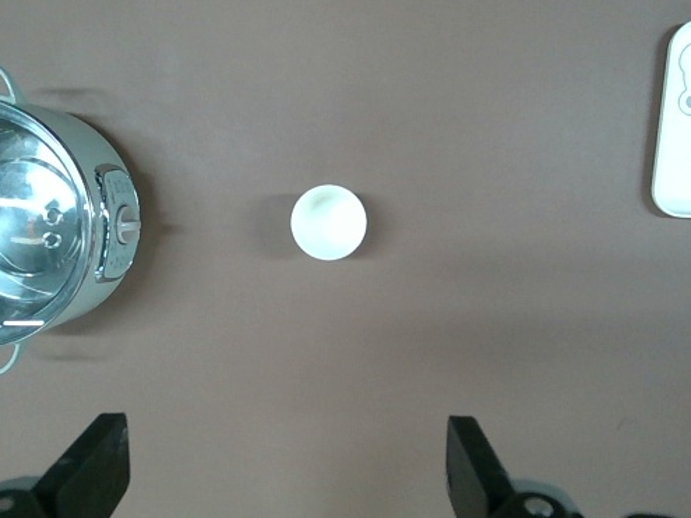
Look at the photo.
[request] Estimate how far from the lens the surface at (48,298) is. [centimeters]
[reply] It's 55 cm away.
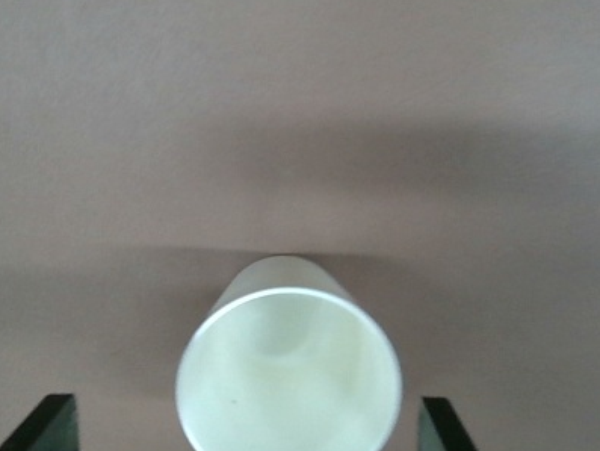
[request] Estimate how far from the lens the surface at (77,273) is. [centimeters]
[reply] It's 27 cm away.
